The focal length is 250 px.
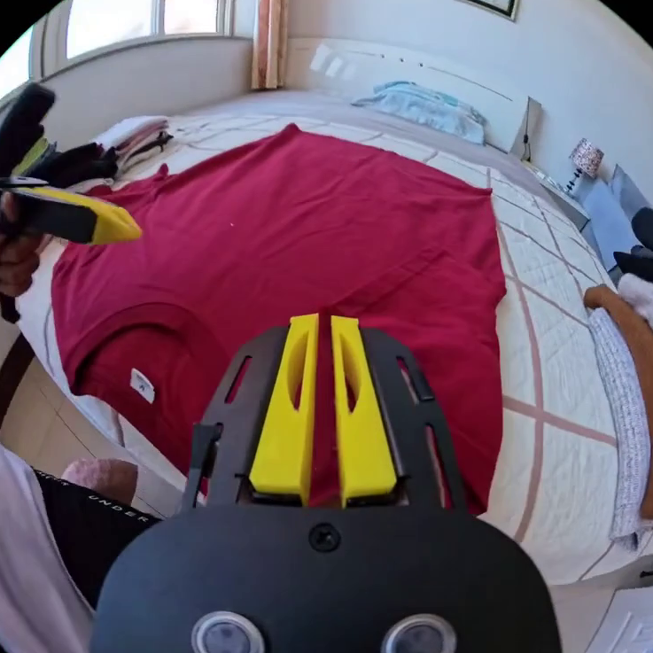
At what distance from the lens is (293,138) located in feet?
1.82

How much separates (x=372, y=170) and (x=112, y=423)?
1.924ft

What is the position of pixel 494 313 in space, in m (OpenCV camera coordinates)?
(0.181, -0.018, 0.233)

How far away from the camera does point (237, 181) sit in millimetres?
365

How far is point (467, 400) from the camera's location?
17.4 cm

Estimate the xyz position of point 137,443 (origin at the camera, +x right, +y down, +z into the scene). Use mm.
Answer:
(-197, 115, 196)

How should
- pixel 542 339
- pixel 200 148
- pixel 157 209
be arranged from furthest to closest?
pixel 200 148 → pixel 157 209 → pixel 542 339

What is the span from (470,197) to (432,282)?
0.36m

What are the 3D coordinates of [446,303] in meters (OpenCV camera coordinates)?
(0.123, -0.026, 0.239)

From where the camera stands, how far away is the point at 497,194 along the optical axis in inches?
21.42

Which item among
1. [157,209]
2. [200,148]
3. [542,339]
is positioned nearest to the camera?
[542,339]

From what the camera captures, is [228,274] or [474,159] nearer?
[228,274]

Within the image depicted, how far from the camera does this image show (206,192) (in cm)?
33.8

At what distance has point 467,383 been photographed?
0.18 meters

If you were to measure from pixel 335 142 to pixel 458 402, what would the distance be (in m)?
0.69

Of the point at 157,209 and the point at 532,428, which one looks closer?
the point at 532,428

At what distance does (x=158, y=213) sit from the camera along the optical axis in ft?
0.99

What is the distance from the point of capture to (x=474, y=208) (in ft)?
1.36

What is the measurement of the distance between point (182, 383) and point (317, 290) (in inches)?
5.82

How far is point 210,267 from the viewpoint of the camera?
0.801 feet

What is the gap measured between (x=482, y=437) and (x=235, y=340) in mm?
217

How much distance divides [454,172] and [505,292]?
52.4 cm

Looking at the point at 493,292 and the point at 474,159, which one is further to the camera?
the point at 474,159
